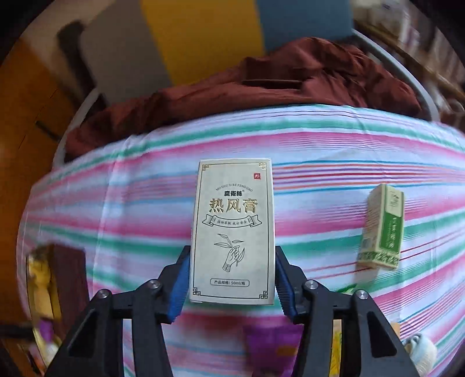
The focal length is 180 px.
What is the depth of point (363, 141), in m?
0.162
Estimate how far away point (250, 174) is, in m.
0.121
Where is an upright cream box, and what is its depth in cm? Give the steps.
Position in the image: (232, 232)
Edges: (192, 229), (274, 232)
Size in pixels = sqrt((274 - 192)^2 + (232 - 229)^2) = 82 px
Physical size: about 5.1 cm
Distance = focal length * physical size / size in pixels = 180 * 5.1 / 82 = 11.2 cm
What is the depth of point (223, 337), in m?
0.126
